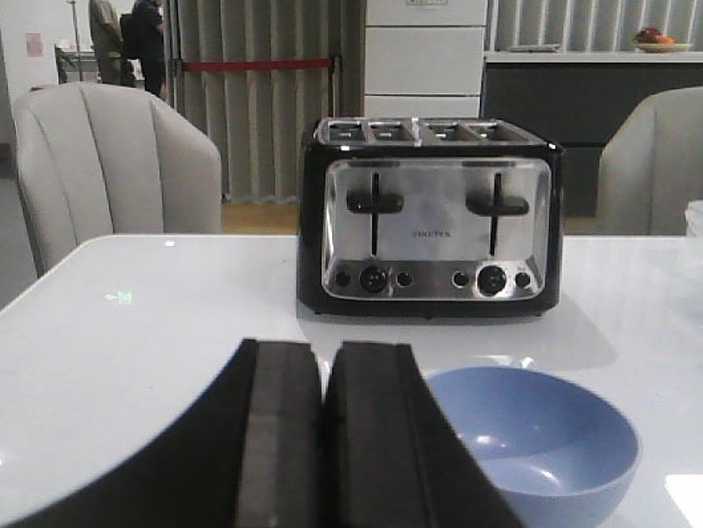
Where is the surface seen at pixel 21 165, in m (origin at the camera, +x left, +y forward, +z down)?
(0.689, 1.340, -0.206)

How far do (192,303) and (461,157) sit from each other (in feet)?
1.034

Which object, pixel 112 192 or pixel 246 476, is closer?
pixel 246 476

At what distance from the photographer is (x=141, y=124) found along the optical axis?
158.5 centimetres

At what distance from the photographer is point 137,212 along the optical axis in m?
1.633

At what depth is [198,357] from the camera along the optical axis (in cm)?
57.4

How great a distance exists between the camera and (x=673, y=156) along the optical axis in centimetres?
164.6

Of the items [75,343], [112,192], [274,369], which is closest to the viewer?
[274,369]

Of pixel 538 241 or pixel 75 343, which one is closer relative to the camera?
pixel 75 343

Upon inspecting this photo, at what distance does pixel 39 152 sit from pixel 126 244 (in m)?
0.650

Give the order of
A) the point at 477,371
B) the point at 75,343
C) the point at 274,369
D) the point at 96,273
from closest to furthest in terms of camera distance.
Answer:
the point at 274,369 → the point at 477,371 → the point at 75,343 → the point at 96,273

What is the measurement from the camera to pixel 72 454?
44.0cm

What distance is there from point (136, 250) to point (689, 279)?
2.234ft

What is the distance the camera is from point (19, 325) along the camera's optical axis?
629 millimetres

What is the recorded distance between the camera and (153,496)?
70 mm

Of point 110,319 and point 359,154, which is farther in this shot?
point 110,319

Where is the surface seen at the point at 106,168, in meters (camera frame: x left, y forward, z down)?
(0.598, 1.571, -0.234)

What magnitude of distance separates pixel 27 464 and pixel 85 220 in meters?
1.204

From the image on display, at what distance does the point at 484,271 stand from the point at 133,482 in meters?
0.584

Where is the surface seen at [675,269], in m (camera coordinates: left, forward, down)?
(-0.395, 0.818, 0.006)

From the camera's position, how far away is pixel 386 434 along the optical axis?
8.7cm

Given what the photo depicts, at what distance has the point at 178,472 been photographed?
7.5cm

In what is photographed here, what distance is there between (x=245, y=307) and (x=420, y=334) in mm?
186
